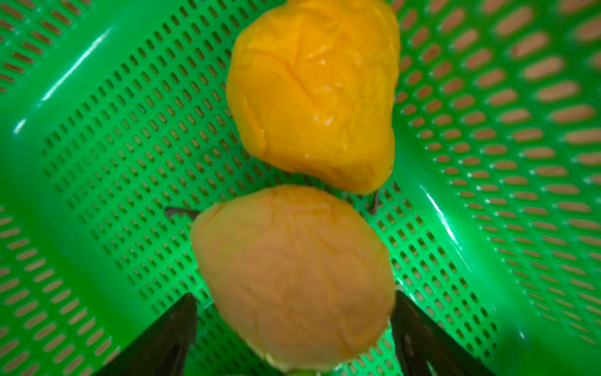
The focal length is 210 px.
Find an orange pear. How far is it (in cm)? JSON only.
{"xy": [315, 94], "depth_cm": 7.4}
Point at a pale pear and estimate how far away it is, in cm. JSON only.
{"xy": [293, 261], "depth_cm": 7.4}
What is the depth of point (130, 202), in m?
0.139
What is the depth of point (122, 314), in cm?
13.9
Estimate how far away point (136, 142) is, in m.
0.135
